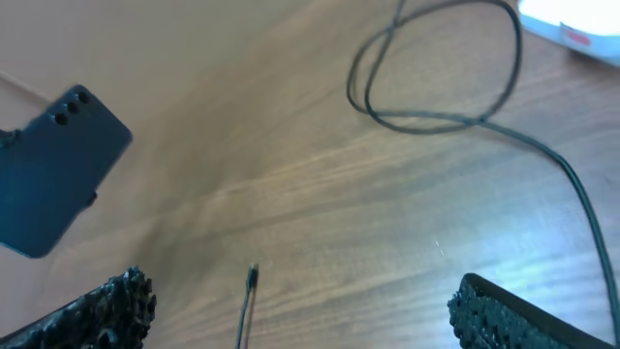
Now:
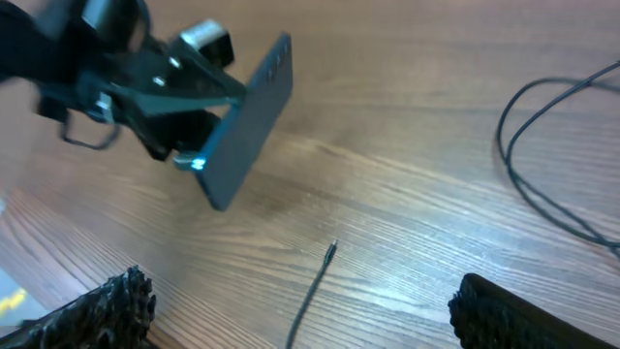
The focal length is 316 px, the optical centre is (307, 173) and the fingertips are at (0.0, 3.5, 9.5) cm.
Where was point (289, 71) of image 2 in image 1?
[101, 113]
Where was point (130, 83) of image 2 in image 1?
out of view
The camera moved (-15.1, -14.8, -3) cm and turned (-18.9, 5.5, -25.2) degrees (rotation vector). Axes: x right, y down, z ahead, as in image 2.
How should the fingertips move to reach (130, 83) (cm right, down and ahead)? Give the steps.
Match in image 1: out of view, so can't triangulate
Depth ≈ 22.1 cm
Right of the camera = (x - centre x) × depth / focal length = (130 - 307) × 22.1 / 316 = -12.4 cm
Down from the camera = (y - centre y) × depth / focal length = (83 - 173) × 22.1 / 316 = -6.3 cm
From the fingertips = (right, down, depth) - fingertips = (-12.4, -6.3, 22.1) - (0.0, 3.5, 9.5) = (-12.4, -9.8, 12.6) cm
Would closing now pinch that exact spot? no
